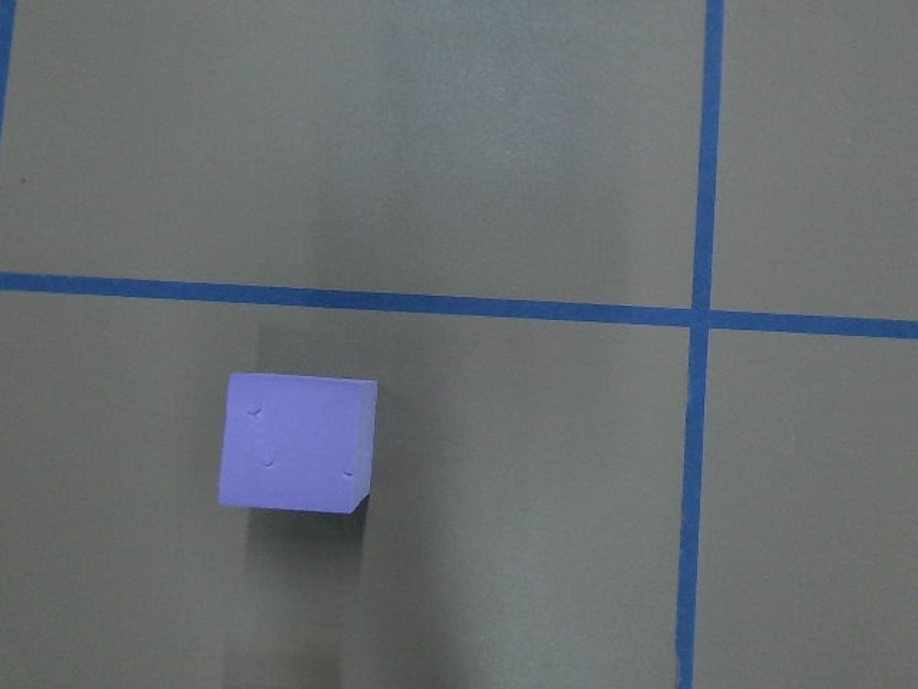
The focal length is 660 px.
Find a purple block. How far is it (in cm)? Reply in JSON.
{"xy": [297, 437], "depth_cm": 30.1}
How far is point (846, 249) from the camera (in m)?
0.363
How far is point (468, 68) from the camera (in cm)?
36.9
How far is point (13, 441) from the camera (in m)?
0.362
